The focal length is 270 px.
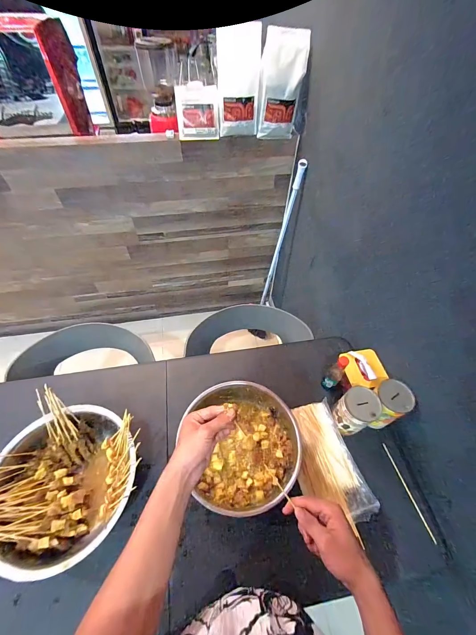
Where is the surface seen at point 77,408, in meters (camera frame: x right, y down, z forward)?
(-0.384, 0.217, 0.644)

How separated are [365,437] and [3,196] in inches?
61.60

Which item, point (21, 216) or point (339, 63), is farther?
point (21, 216)

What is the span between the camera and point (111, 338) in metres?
0.936

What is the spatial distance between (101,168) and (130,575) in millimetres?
1260

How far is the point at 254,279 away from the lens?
1.663 meters

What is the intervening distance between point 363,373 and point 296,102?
99.7 centimetres

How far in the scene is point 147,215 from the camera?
1.248 meters

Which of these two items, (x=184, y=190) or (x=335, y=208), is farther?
(x=184, y=190)

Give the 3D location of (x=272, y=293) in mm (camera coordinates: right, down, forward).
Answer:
(218, -152, 1722)

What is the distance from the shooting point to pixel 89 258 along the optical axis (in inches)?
55.99

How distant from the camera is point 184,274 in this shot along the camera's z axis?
161.3cm

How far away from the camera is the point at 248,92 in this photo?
3.157 ft

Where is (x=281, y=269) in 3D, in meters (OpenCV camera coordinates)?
(0.233, -0.260, 1.461)

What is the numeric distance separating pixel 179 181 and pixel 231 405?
1.063 meters

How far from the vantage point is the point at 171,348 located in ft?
5.785

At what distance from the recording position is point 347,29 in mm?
712

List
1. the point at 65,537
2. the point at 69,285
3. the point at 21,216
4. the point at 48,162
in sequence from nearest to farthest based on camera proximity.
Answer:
the point at 65,537 < the point at 48,162 < the point at 21,216 < the point at 69,285

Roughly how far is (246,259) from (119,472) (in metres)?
1.206

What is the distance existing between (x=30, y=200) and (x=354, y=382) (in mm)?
1410

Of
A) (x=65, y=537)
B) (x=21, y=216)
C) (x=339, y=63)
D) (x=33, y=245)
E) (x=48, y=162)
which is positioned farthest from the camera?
(x=33, y=245)

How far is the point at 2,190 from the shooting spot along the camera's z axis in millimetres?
1065
